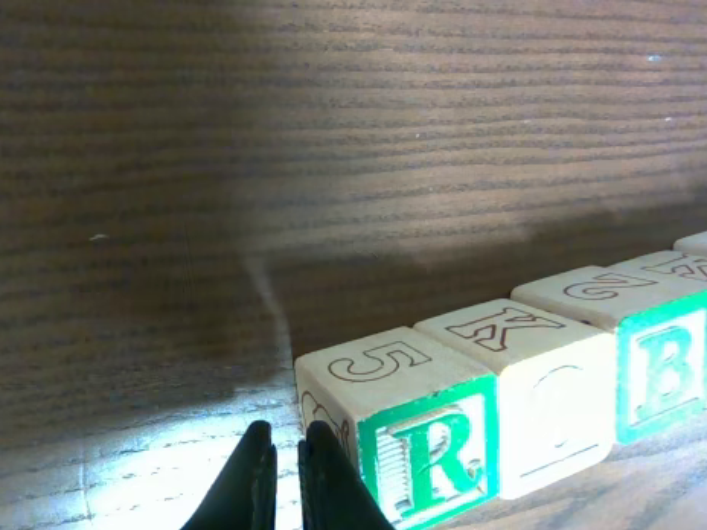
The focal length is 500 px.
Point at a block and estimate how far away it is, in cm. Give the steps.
Position in the image: (549, 355)
Edges: (499, 301), (584, 468)
Size in pixels = √((584 − 499)² + (468 − 301)²) = 187 px
True size ≈ 3.9 cm
Distance from the camera = focal length × true size / size in pixels = 500 × 3.9 / 187 = 10.4 cm
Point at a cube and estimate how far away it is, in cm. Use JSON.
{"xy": [657, 314], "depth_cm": 10.3}
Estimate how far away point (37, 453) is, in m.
0.09
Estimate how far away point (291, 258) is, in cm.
10.4
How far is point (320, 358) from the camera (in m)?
0.10
